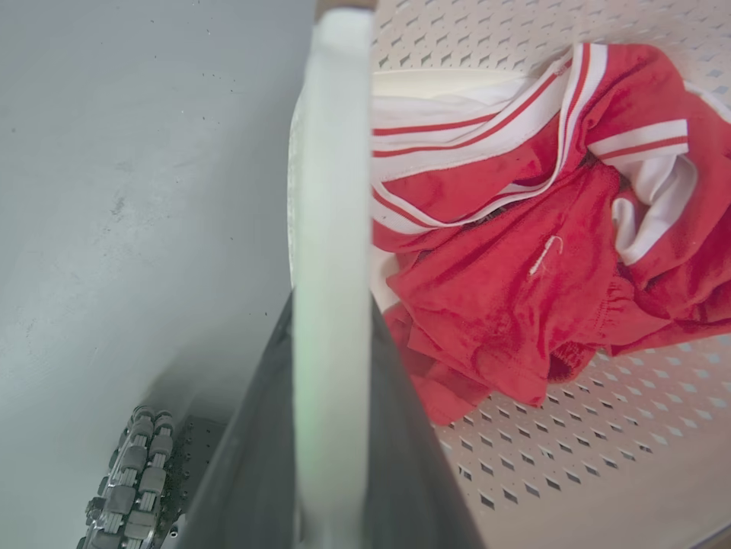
distance camera to the point at column 473, row 361 ... 23.8 cm
depth to the point at column 405, row 309 ... 25.0 cm
spatial distance the point at column 405, row 309 to the point at column 611, row 304 ... 12.4 cm
Euclidean the point at column 716, row 182–the point at column 473, row 361 ... 16.3 cm
viewer distance to the point at column 561, row 103 ... 23.1 cm
the point at column 716, row 182 distance from viewpoint ... 20.2 cm
camera depth of the point at column 611, row 304 ... 23.3 cm
est. distance the point at column 487, row 181 to the point at column 643, row 94 ... 9.6 cm
